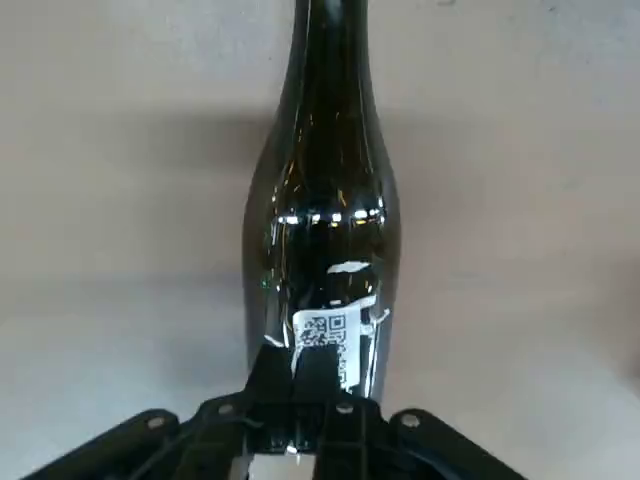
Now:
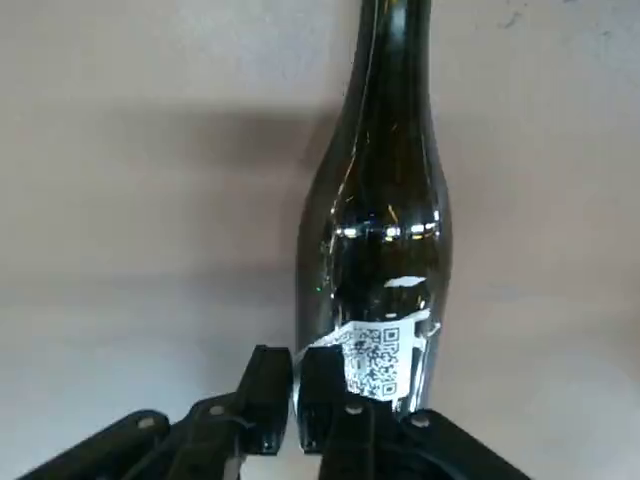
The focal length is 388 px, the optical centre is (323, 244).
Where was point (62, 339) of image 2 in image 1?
[16, 344]
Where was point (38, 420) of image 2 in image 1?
out of view
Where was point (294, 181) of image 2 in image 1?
[242, 181]
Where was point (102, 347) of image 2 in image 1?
[58, 351]
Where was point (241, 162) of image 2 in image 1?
[187, 163]
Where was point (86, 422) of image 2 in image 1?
[46, 427]
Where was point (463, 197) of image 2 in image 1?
[412, 194]
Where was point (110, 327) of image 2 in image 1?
[65, 330]
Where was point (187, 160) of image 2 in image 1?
[133, 162]
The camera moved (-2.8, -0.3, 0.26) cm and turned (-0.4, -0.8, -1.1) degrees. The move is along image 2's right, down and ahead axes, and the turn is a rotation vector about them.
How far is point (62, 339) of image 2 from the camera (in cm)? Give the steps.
Match in image 1: (16, 344)
Lens distortion: small
Without the rotation = (16, 344) rotated by (0.4, 0.8, 1.1) degrees = (23, 334)
Disparity in x = 23 - 62 = -39 px
Pixels from centre = 23 - 323 = -300 px
Depth = (focal length × move right - pixels from centre × move ahead) / disparity = (388 × (-2.8) - (-300) × 0.26) / (-39) = (-1086.4 - (-78)) / (-39) = -1008.4 / (-39) = 25.9 cm
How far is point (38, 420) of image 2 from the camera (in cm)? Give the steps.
Match in image 1: out of view, so can't triangulate
Depth by eye ≈ 29.1 cm
